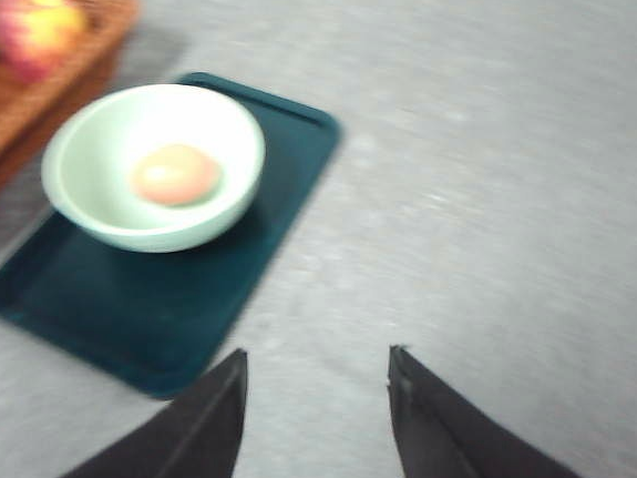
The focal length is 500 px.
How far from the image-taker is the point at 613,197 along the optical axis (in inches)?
15.69

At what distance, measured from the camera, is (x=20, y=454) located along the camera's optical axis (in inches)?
11.21

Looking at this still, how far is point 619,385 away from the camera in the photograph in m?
0.314

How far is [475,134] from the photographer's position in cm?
43.4

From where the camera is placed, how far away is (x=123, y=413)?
0.299 metres

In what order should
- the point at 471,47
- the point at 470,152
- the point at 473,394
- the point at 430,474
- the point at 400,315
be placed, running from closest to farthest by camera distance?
the point at 430,474 < the point at 473,394 < the point at 400,315 < the point at 470,152 < the point at 471,47

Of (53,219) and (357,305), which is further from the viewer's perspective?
(53,219)

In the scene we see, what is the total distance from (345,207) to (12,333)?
0.243m

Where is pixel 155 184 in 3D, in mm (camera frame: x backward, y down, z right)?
(-363, -39, -118)

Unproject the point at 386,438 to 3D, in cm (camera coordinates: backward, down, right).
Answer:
(-29.4, 11.7, 4.0)

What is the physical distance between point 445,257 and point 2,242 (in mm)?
322

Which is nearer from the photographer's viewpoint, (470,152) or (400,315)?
(400,315)

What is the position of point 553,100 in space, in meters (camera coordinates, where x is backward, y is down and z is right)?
(-0.461, -0.126, 0.214)

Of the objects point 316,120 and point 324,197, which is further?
point 316,120

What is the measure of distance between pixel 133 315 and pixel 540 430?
26.3 cm

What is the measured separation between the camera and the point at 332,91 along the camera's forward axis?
46.2cm

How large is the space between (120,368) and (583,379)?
0.942 feet

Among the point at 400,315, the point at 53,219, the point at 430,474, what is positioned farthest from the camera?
the point at 53,219

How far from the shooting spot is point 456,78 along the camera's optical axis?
18.73 inches

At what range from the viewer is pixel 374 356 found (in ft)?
1.054

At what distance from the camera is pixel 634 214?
1.278 ft

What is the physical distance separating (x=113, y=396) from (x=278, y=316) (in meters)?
0.111

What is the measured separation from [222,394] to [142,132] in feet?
1.029
